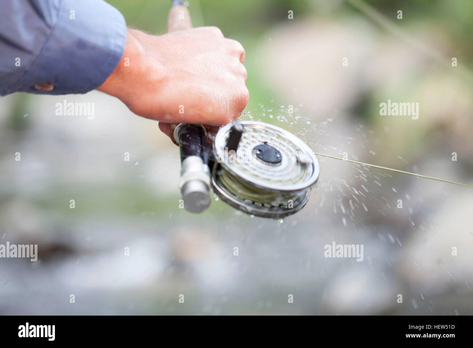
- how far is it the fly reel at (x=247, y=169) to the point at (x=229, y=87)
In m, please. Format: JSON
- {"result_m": 0.085}
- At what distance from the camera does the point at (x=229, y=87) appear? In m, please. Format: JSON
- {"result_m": 0.501}
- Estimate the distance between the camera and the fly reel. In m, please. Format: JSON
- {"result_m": 0.454}
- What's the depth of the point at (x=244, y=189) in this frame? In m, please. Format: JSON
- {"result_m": 0.451}
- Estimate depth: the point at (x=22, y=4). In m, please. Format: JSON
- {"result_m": 0.405}
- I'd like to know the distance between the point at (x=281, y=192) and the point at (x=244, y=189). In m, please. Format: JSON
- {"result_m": 0.030}
